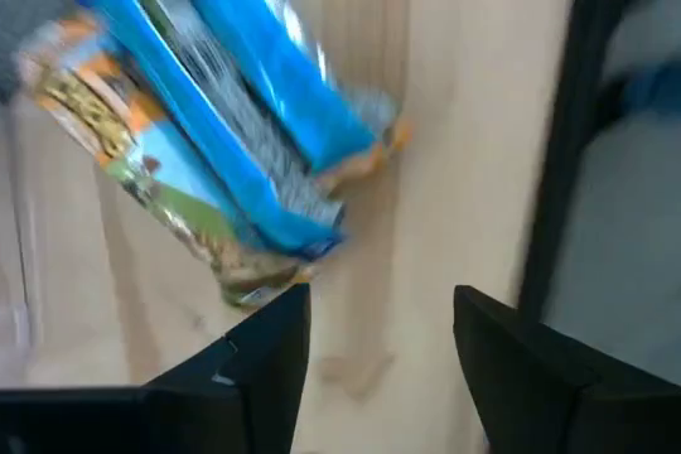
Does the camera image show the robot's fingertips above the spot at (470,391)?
yes

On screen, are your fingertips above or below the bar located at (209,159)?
below

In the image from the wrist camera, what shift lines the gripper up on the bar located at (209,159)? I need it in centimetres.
left: 5.7 cm and up: 3.1 cm

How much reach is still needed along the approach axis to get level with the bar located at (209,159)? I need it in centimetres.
~4.5 cm

